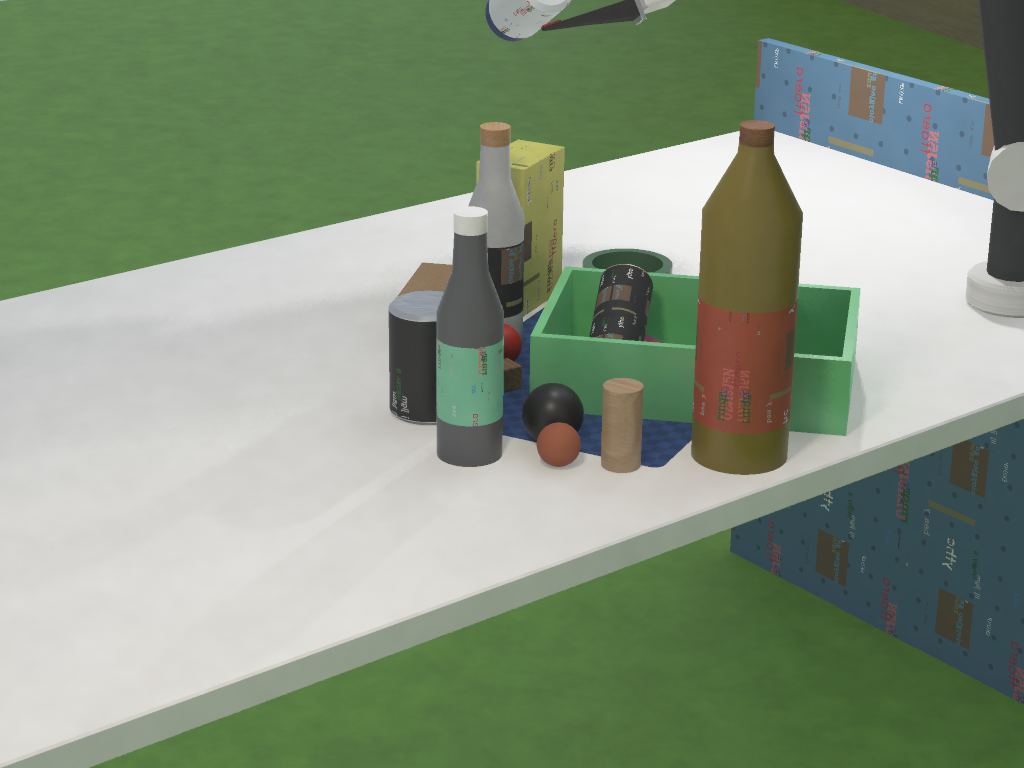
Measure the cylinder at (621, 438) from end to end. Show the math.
True span ~ 8.5 cm
Opposite edges: (620, 472), (623, 378)
Apparent span = sqrt((623 - 620)**2 + (472 - 378)**2) = 94 px
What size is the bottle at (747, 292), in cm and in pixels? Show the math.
True span ~ 31.8 cm
Opposite edges: (737, 474), (758, 120)
Apparent span = sqrt((758 - 737)**2 + (474 - 120)**2) = 355 px
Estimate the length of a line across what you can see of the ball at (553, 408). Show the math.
True span ~ 5.6 cm
Opposite edges: (522, 414), (582, 404)
Apparent span = sqrt((582 - 522)**2 + (414 - 404)**2) = 61 px
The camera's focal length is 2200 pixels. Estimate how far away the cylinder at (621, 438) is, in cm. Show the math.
Distance = focal length * true span / apparent span = 2200 * 8.5 / 94 = 198.9 cm
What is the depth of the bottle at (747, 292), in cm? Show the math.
Distance = focal length * true span / apparent span = 2200 * 31.8 / 355 = 197.1 cm
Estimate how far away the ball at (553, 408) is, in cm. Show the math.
Distance = focal length * true span / apparent span = 2200 * 5.6 / 61 = 202.0 cm
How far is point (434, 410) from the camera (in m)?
2.05
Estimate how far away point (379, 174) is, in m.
4.99
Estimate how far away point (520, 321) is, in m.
2.23
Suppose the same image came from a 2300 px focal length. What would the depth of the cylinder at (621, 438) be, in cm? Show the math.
Distance = focal length * true span / apparent span = 2300 * 8.5 / 94 = 208.0 cm
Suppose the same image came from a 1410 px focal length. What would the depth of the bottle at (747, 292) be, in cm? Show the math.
Distance = focal length * true span / apparent span = 1410 * 31.8 / 355 = 126.3 cm
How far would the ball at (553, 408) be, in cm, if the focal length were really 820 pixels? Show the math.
Distance = focal length * true span / apparent span = 820 * 5.6 / 61 = 75.3 cm
